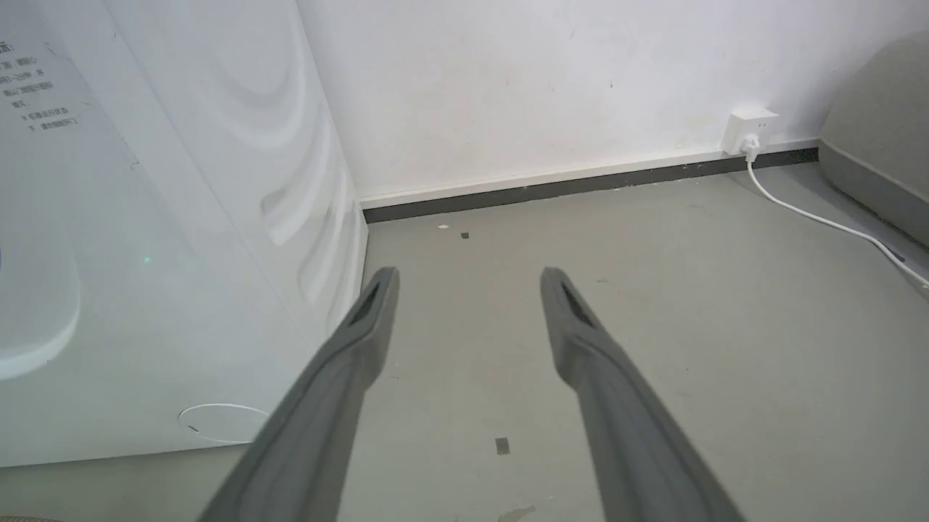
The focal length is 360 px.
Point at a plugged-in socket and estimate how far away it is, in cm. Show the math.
Pixel: (756, 120)
Opposite edges: (727, 124), (769, 139)
Apparent size = sqrt((769 - 727)**2 + (139 - 124)**2) = 45 px
Physical size ~ 9.9 cm
Depth = focal length * physical size / apparent size = 360 * 9.9 / 45 = 79.2 cm
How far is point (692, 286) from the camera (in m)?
0.634
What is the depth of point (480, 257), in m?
0.742
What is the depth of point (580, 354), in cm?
8.4
